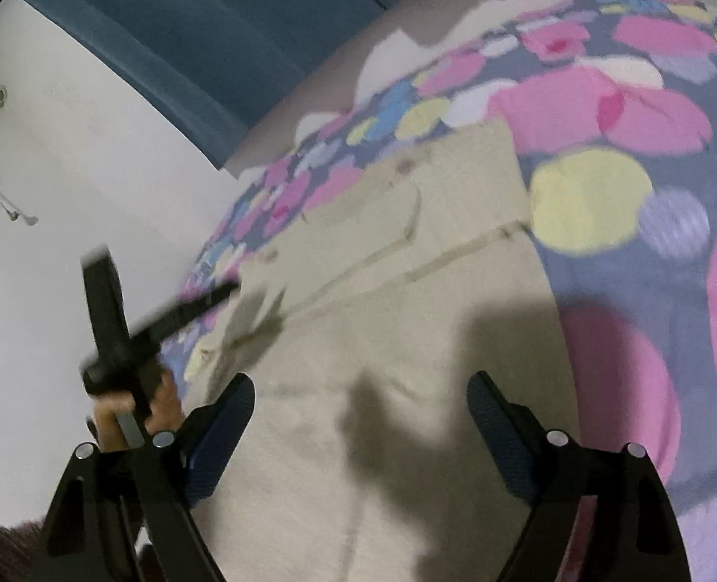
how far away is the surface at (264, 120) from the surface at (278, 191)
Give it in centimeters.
27.7 cm

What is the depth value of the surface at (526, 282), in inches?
6.0 in

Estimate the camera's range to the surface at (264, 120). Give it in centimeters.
77.2 cm

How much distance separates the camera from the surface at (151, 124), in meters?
0.767 m

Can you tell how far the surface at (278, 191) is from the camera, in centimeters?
70.7 cm

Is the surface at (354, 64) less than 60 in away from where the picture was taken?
yes

